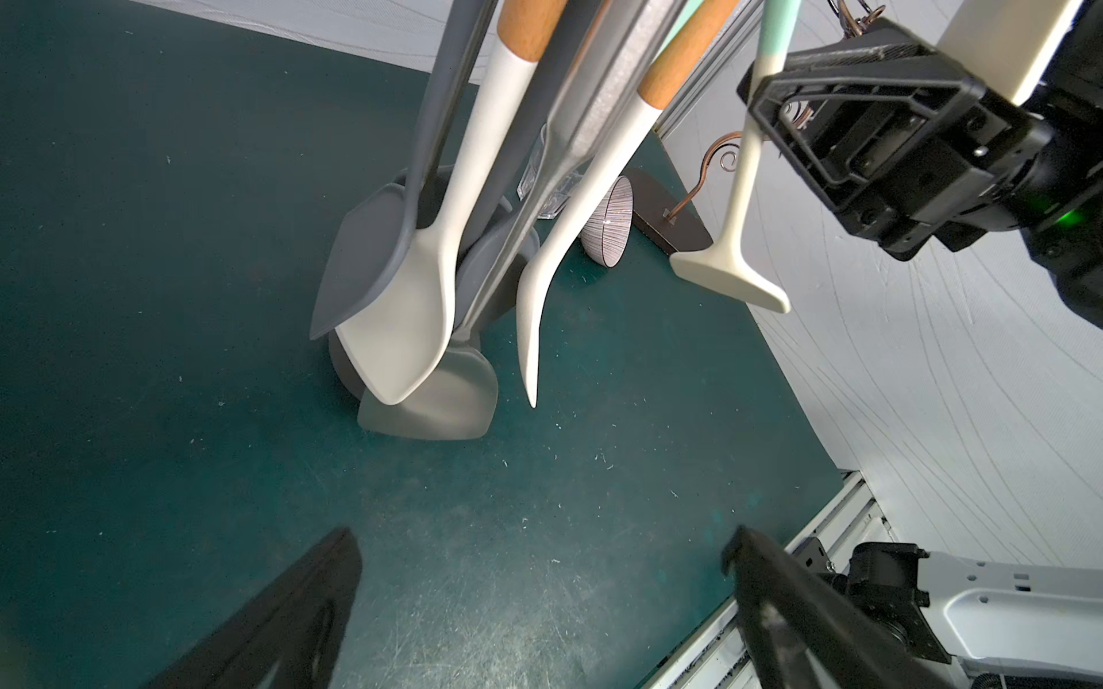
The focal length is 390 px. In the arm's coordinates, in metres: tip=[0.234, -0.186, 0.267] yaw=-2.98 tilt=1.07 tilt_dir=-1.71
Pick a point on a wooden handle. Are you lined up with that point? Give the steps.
Wooden handle: pixel (530, 30)
Spot straight below the gripper: (387, 566)
Offset right in the picture ≈ -0.029 m (measured parallel to the ground, though from here the point appears right of the landing spot)
Offset up in the picture ≈ 0.117 m
Picture right, in the arm's axes = (cos(yaw), sin(yaw)) = (cos(-2.98), sin(-2.98)) = (-0.987, -0.161)
Picture up, in the arm's axes = (-sin(yaw), cos(yaw)) = (0.161, -0.987)
Move = offset right × picture right + offset up × picture up = -0.029 × (-0.987, -0.161) + 0.117 × (0.161, -0.987) = (0.047, -0.111) m
Target = tip + move = (0.234, -0.186) + (0.047, -0.111) = (0.281, -0.297) m
Distance to move = √(0.047² + (-0.111)²) = 0.121 m
Lined up (within 0.02 m)? 0.121 ≥ 0.02, so no
